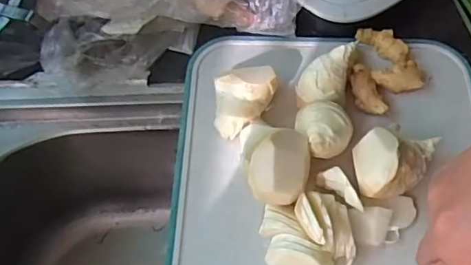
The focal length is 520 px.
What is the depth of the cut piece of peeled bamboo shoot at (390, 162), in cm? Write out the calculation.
Edge pixels: (351, 152), (433, 152)
Actual size ≈ 6.6 cm
Apparent size = 433 - 351 = 82 px
Distance from the camera = focal length × actual size / apparent size = 520 × 6.6 / 82 = 41.9 cm
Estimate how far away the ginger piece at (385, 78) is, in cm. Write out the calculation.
Edge pixels: (384, 29), (384, 114)
Actual size ≈ 8.1 cm
Apparent size = 114 - 29 = 85 px
Distance from the camera = focal length × actual size / apparent size = 520 × 8.1 / 85 = 49.6 cm
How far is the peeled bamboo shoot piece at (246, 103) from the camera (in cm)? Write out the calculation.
Edge pixels: (234, 69), (234, 139)
Actual size ≈ 5.9 cm
Apparent size = 139 - 69 = 70 px
Distance from the camera = focal length × actual size / apparent size = 520 × 5.9 / 70 = 43.8 cm
